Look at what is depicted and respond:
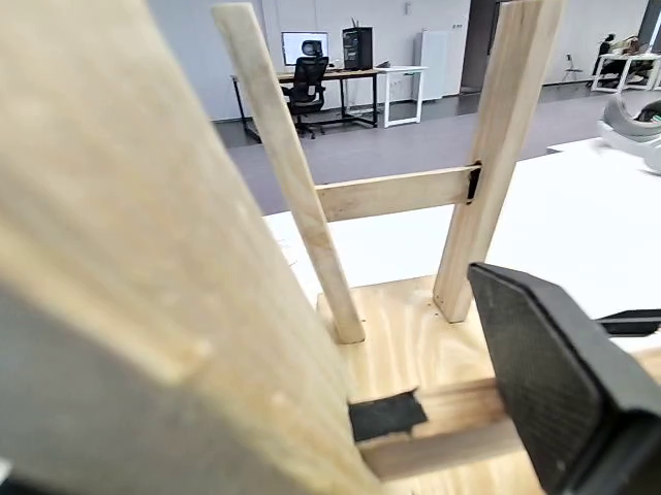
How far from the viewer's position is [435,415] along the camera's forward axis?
8.9 centimetres

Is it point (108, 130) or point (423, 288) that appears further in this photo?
point (423, 288)

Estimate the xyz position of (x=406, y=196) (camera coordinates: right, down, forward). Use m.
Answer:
(0.044, -0.045, 0.207)

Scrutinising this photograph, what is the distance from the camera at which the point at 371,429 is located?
91 mm

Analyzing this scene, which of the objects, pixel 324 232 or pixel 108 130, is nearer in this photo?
pixel 108 130

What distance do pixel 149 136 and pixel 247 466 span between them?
6.9 centimetres

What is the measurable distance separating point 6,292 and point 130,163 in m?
0.030

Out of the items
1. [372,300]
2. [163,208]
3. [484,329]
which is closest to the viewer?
[163,208]

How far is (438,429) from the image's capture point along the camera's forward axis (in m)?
0.086

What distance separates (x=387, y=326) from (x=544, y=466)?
0.218m

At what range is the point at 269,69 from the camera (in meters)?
0.148

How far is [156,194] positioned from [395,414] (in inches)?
3.30

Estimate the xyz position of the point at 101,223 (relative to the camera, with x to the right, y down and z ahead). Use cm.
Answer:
(-3.5, -0.6, 4.6)

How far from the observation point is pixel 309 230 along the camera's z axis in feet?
0.633

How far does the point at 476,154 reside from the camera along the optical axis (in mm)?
210

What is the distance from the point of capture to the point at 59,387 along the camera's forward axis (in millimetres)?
40

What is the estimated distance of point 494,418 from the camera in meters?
0.086

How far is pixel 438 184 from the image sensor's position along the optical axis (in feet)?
0.681

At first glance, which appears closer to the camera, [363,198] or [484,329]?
[484,329]

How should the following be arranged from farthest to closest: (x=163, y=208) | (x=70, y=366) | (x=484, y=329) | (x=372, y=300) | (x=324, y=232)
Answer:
(x=372, y=300), (x=324, y=232), (x=484, y=329), (x=163, y=208), (x=70, y=366)

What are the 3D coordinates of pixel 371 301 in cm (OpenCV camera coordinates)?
(3.0, 3.7, 30.6)

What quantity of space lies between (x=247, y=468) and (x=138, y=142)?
0.067 m

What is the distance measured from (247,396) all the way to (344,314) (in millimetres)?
179
